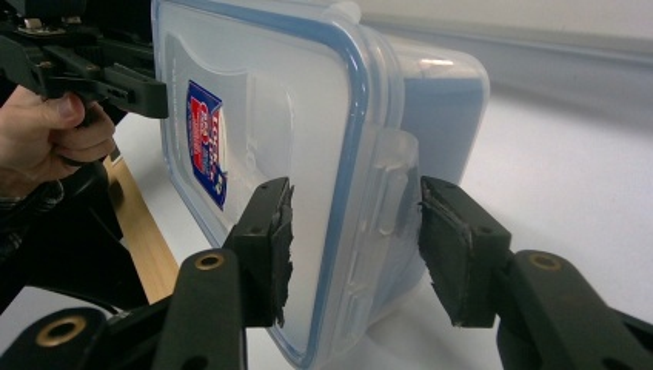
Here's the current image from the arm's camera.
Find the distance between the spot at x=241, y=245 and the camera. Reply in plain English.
Looking through the camera, the spot at x=241, y=245 is about 0.069 m away.
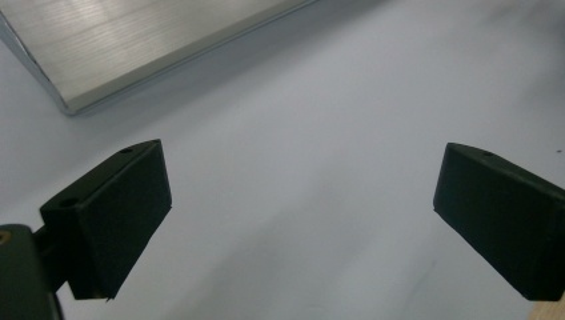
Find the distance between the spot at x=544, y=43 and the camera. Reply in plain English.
Looking through the camera, the spot at x=544, y=43 is about 0.267 m away.
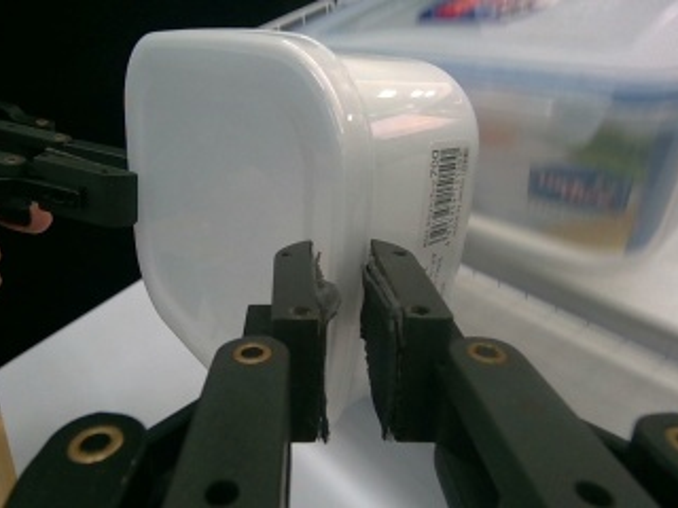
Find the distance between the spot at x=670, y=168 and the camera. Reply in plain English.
Looking through the camera, the spot at x=670, y=168 is about 0.138 m away.
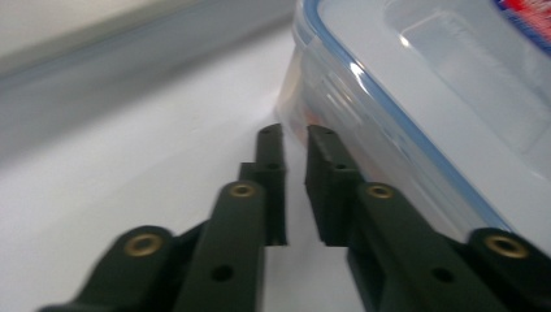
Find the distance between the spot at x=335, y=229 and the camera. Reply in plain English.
Looking through the camera, the spot at x=335, y=229 is about 0.084 m away.
